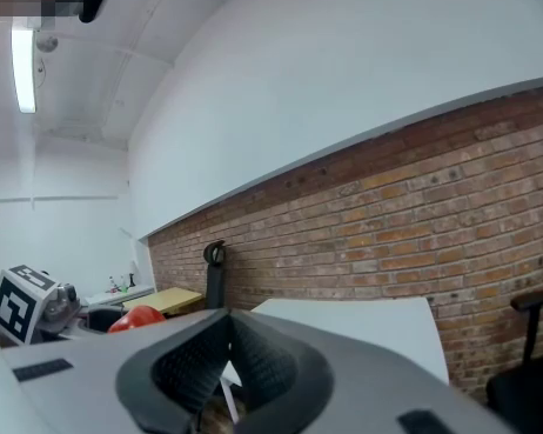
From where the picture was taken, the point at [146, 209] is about 5.6 feet away.
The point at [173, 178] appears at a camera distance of 4.4 feet.
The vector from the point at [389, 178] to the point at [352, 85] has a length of 1.3 feet.
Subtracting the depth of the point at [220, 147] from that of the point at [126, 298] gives 1.2 feet.
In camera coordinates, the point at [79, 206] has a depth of 4.8 feet.
